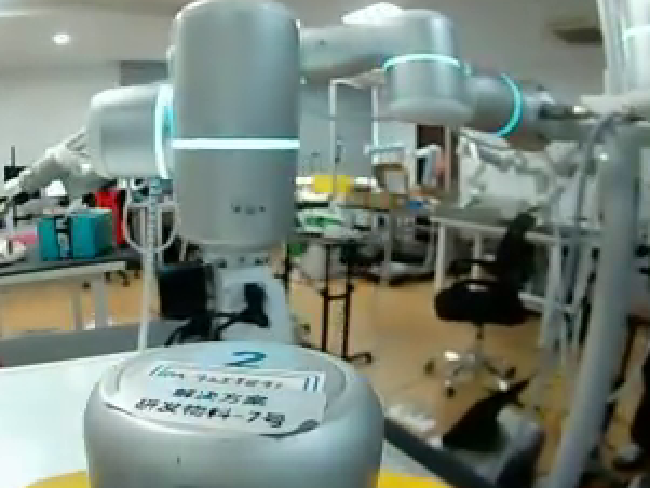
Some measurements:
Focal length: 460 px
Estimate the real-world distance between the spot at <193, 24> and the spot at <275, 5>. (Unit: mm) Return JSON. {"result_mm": 62}
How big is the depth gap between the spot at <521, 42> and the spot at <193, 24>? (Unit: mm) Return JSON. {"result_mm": 3958}
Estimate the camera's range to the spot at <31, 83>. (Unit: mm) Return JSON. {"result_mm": 4039}
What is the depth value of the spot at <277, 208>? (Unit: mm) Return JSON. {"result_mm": 334}
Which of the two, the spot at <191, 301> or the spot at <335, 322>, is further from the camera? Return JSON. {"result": "spot at <335, 322>"}
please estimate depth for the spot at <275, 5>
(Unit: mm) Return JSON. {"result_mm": 306}
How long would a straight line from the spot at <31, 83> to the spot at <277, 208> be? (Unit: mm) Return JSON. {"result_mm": 5154}
